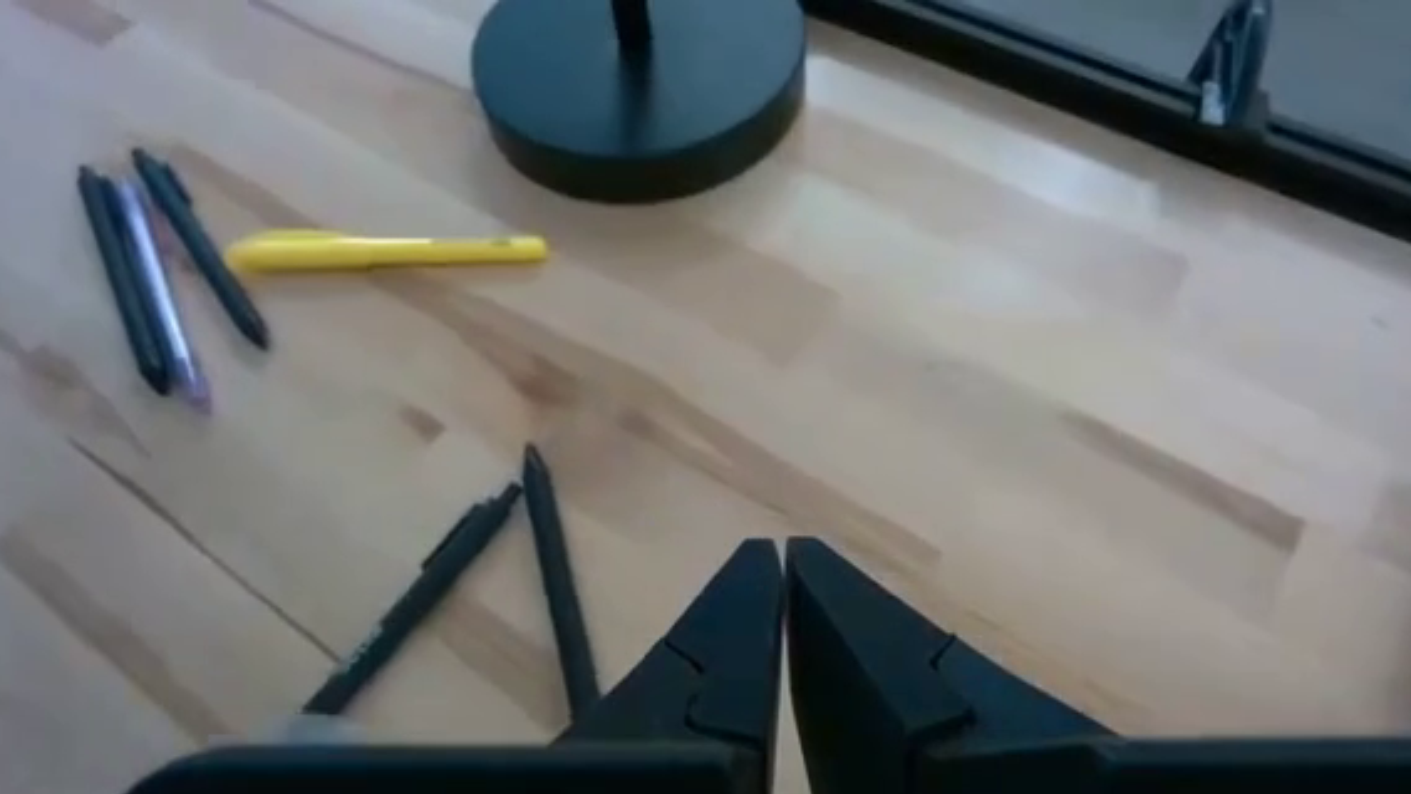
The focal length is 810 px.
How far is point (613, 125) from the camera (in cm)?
34.2
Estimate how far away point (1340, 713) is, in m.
0.244
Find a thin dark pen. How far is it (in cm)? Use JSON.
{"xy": [579, 668], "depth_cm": 25.7}
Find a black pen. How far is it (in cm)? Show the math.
Position in the image: (484, 519)
Edge pixels: (322, 713), (513, 485)
Apparent size = sqrt((513 - 322)^2 + (713 - 485)^2) = 297 px
Real size ≈ 9.6 cm
Distance = focal length * real size / apparent size = 810 * 9.6 / 297 = 26.2 cm
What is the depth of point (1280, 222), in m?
0.331
